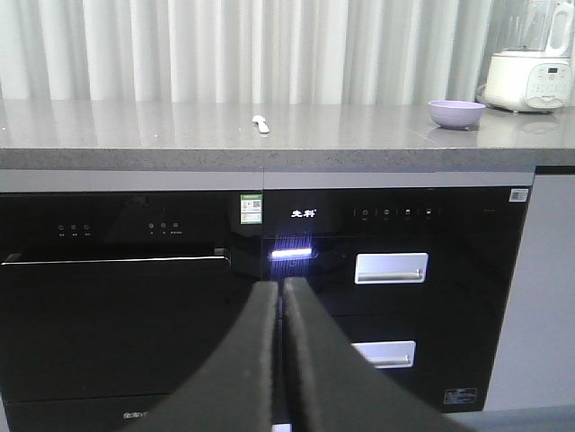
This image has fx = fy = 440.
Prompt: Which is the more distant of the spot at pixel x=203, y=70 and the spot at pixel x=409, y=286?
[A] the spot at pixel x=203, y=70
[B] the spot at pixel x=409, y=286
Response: A

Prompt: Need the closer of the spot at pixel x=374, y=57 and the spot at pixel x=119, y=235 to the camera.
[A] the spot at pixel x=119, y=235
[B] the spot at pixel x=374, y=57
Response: A

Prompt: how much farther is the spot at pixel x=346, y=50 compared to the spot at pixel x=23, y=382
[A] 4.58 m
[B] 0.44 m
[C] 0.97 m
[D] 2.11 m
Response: B

